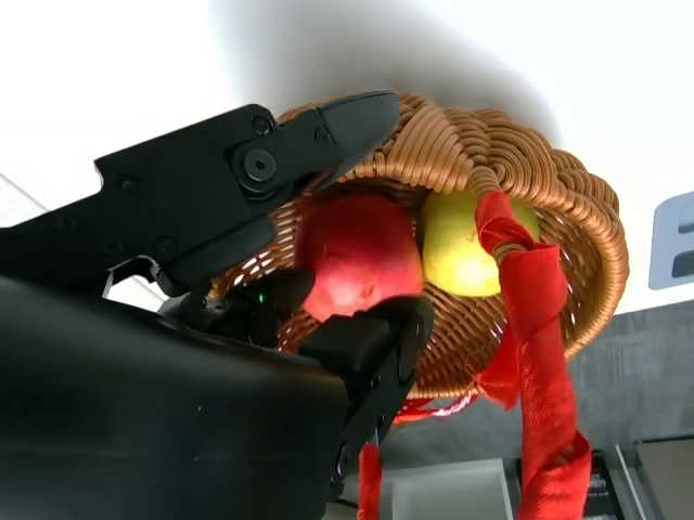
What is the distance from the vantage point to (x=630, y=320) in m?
1.430

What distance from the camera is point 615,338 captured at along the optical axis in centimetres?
151.5

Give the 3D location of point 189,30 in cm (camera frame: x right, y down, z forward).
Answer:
(-7.9, -11.5, 20.9)

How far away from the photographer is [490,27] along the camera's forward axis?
206 mm

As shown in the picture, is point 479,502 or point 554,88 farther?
point 479,502

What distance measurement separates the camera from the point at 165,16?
0.671 feet

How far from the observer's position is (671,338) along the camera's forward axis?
1510 mm

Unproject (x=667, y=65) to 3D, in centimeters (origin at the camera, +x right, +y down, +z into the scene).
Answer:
(16.4, -10.2, 21.8)

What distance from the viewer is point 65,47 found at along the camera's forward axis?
214 mm

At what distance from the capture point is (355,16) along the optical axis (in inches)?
8.03

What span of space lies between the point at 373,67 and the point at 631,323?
1579 mm

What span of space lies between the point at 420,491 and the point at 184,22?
9.080ft

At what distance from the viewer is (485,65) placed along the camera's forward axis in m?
0.220

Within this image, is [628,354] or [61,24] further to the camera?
[628,354]

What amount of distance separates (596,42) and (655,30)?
0.087 ft

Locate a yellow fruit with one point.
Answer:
(466,252)

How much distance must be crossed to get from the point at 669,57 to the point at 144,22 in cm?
26.3

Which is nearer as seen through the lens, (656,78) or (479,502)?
(656,78)
